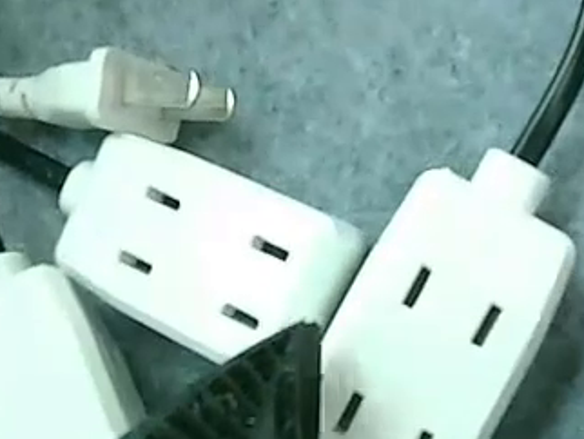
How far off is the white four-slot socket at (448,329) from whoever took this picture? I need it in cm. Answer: about 14.1 cm
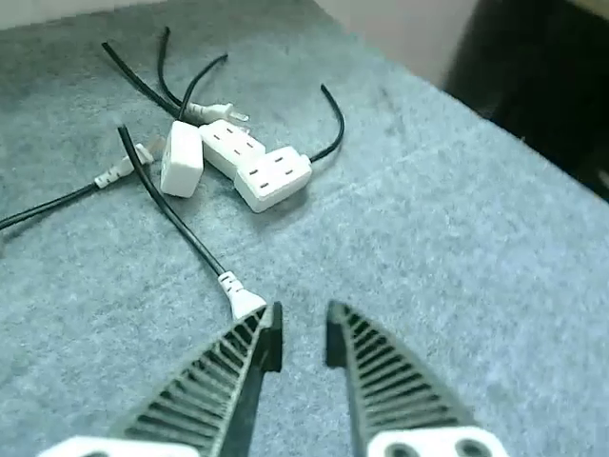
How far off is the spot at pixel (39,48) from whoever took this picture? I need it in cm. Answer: about 37.7 cm
